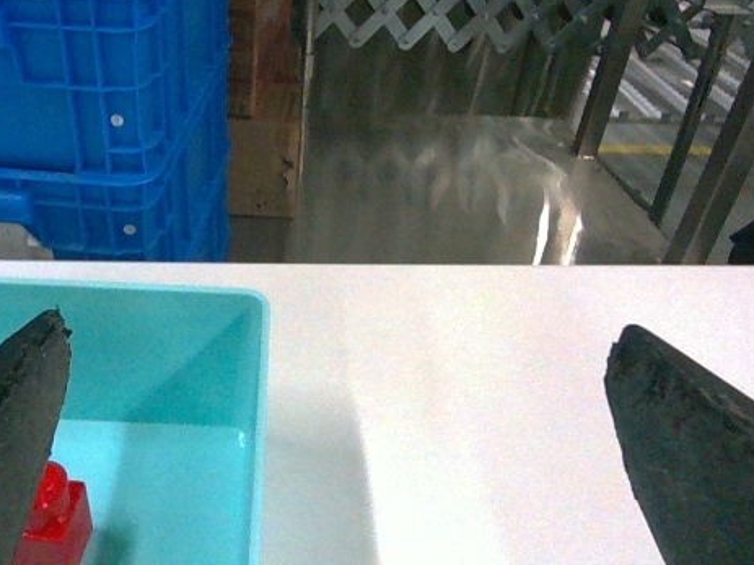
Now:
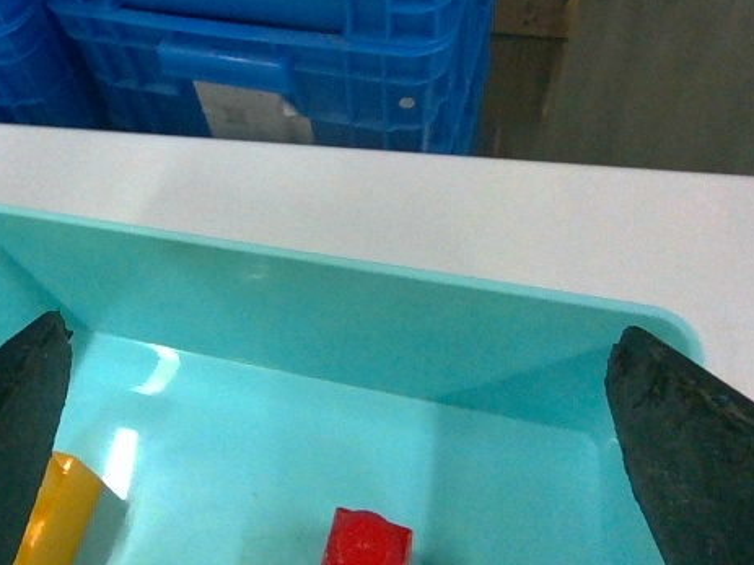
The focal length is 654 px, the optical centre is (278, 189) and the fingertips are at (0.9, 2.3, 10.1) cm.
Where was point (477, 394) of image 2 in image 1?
[154, 404]
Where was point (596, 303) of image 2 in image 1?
[210, 290]
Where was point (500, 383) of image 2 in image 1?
[167, 387]
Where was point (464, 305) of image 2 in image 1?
[125, 306]
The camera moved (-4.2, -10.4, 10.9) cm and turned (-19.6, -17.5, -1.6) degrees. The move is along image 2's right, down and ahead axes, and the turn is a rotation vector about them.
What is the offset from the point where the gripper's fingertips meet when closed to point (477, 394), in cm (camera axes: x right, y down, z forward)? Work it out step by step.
Match in image 1: (154, 404)
Lens distortion: small
Corrected for the turn = (154, 404) rotated by (19.6, 17.5, 1.6) degrees = (356, 170)
Parallax in y = 170 - 394 = -224 px
Pixels from centre = 170 - 189 = -19 px
Depth = (focal length × move down - pixels from centre × move ahead) / parallax = (654 × (-10.4) - (-19) × 10.9) / (-224) = (-6801.6 - (-207.1)) / (-224) = -6594.5 / (-224) = 29.4 cm
Right of the camera = (x - centre x) × depth / focal length = (477 - 278) × 29.4 / 654 = 8.9 cm
Down from the camera = (y - centre y) × depth / focal length = (394 - 189) × 29.4 / 654 = 9.2 cm
From the fingertips = (right, down, depth) - fingertips = (8.9, 9.2, 29.4) - (0.9, 2.3, 10.1) = (8.0, 6.9, 19.3) cm
Would closing now pinch that exact spot? no
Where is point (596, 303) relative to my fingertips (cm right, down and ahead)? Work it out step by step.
Match in image 1: (210, 290)
Lens distortion: small
Corrected for the turn = (210, 290) rotated by (19.6, 17.5, 1.6) degrees = (414, 63)
Parallax in y = 63 - 303 = -240 px
Pixels from centre = 63 - 189 = -126 px
Depth = (focal length × move down - pixels from centre × move ahead) / parallax = (654 × (-10.4) - (-126) × 10.9) / (-240) = (-6801.6 - (-1373.4)) / (-240) = -5428.2 / (-240) = 22.6 cm
Right of the camera = (x - centre x) × depth / focal length = (596 - 278) × 22.6 / 654 = 11.0 cm
Down from the camera = (y - centre y) × depth / focal length = (303 - 189) × 22.6 / 654 = 3.9 cm
From the fingertips = (right, down, depth) - fingertips = (11.0, 3.9, 22.6) - (0.9, 2.3, 10.1) = (10.1, 1.6, 12.5) cm
Would closing now pinch that exact spot? no
